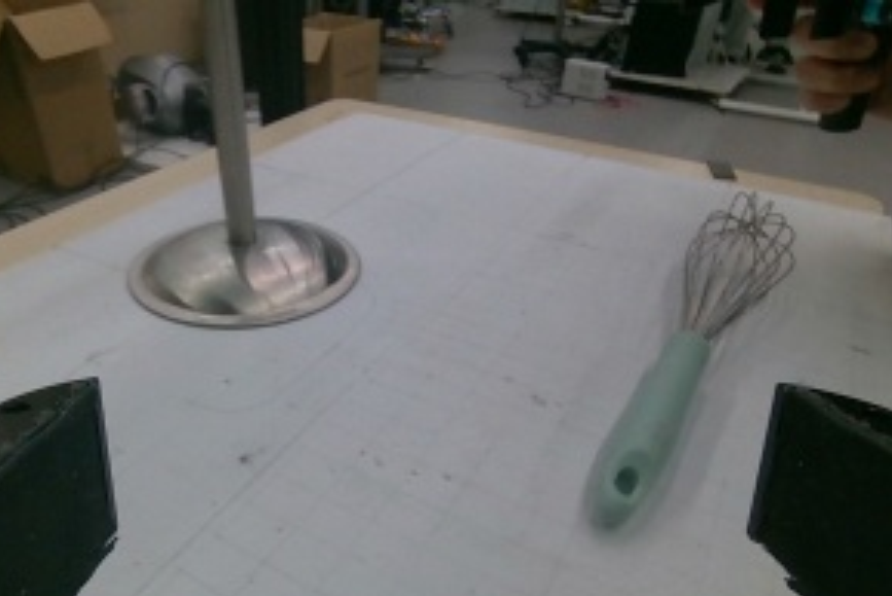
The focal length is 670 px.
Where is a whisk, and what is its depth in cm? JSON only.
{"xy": [739, 264], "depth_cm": 46.0}
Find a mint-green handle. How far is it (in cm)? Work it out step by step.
Position in the image: (625, 470)
Endpoints: (623, 417), (675, 443)
Size in pixels = sqrt((675 - 623)**2 + (443 - 417)**2) = 58 px
Real size ~ 2.4 cm
Depth = focal length * real size / size in pixels = 670 * 2.4 / 58 = 27.7 cm
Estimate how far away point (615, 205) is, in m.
0.54
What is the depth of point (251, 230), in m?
0.43
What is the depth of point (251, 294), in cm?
40.6
